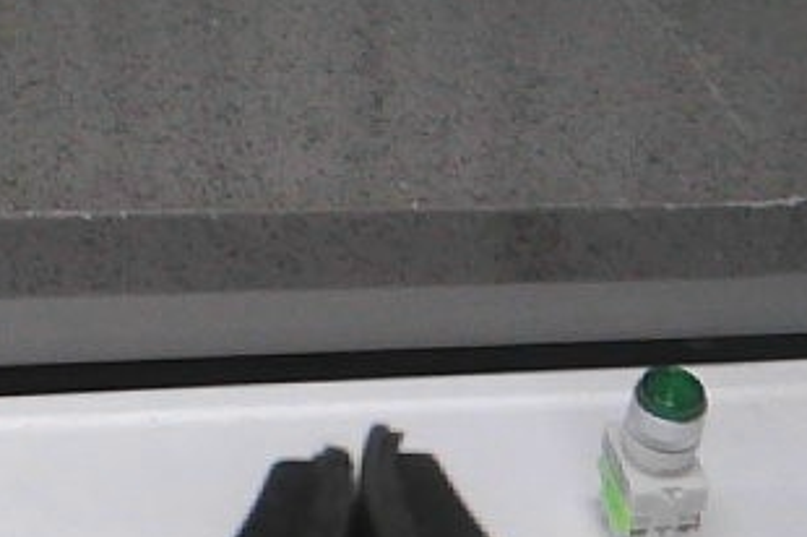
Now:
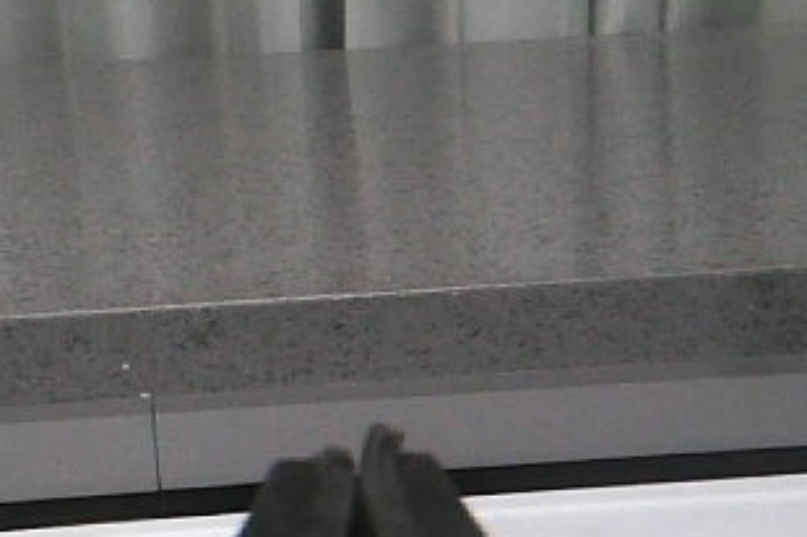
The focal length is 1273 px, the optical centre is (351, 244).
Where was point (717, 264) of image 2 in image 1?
[481, 194]
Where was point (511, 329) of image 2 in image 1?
[270, 251]
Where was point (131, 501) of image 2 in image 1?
out of view
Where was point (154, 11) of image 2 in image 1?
out of view
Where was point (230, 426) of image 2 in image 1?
out of view
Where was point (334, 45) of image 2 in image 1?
out of view
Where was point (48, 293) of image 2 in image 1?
out of view
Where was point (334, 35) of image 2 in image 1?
out of view
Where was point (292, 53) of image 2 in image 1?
out of view
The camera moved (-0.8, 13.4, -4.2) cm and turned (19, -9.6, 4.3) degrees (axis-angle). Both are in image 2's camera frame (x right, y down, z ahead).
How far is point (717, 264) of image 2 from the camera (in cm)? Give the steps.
In image 1: (481, 194)
Lens distortion: small
Corrected for the turn = (481, 194) rotated by (-19, 9.6, -4.3) degrees = (727, 614)
Disparity in y = 614 − 264 = 350 px
Pixels from centre = 614 − 244 = 370 px
Depth = (focal length × move down − pixels from centre × move ahead) ÷ disparity = (1273 × 13.4 − 370 × (-4.2)) ÷ 350 = (17058.2 − (-1554)) ÷ 350 = 18612.2 ÷ 350 = 53.2 cm
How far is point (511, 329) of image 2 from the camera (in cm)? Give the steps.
In image 1: (270, 251)
Lens distortion: small
Corrected for the turn = (270, 251) rotated by (-19, 9.6, -4.3) degrees = (505, 690)
Disparity in y = 690 − 329 = 361 px
Pixels from centre = 690 − 244 = 446 px
Depth = (focal length × move down − pixels from centre × move ahead) ÷ disparity = (1273 × 13.4 − 446 × (-4.2)) ÷ 361 = (17058.2 − (-1873.2)) ÷ 361 = 18931.4 ÷ 361 = 52.4 cm
